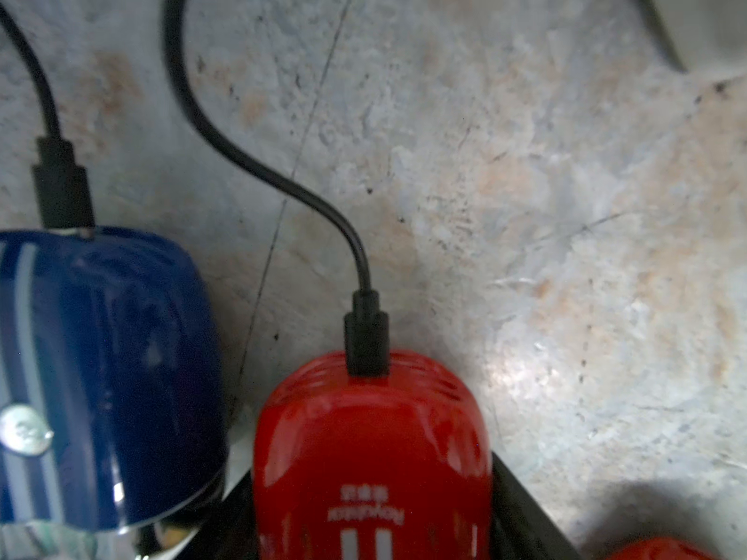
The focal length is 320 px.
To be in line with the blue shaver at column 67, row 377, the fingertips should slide 5.9 cm to the left.
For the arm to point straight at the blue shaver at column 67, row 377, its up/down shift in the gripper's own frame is 4.6 cm up.
